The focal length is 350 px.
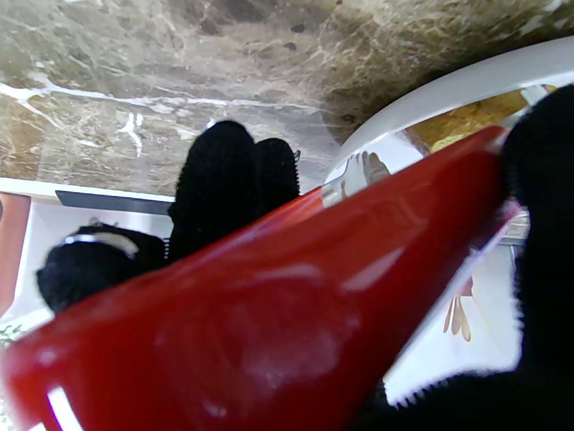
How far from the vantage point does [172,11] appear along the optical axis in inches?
5.87

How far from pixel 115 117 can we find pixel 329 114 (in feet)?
0.484

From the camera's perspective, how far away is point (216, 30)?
161 millimetres

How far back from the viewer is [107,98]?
8.23 inches

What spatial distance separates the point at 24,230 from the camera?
0.406 m

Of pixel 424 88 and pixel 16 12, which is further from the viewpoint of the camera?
pixel 424 88

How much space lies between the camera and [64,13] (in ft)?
0.480

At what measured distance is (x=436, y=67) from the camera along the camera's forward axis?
0.193 metres

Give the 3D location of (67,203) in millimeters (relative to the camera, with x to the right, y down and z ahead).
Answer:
(-285, -15, 427)

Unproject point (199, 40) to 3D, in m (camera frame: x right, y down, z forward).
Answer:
(-0.043, -0.086, 0.165)

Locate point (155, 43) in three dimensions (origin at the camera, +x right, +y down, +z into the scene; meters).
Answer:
(-0.066, -0.086, 0.167)

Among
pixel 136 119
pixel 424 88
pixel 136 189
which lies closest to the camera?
pixel 424 88

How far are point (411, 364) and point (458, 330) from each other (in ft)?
0.418

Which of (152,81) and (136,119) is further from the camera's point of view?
(136,119)

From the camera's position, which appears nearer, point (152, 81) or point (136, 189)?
point (152, 81)

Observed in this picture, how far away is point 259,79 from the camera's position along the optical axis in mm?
196

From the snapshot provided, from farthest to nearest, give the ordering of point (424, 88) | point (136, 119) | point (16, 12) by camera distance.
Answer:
point (136, 119) → point (424, 88) → point (16, 12)

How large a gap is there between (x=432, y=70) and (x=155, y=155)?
8.56 inches

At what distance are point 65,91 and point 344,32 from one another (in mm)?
167

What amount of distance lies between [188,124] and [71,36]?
9.2 centimetres

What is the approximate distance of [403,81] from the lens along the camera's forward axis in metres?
0.203

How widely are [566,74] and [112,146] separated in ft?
0.938

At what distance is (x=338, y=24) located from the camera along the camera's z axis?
161 mm
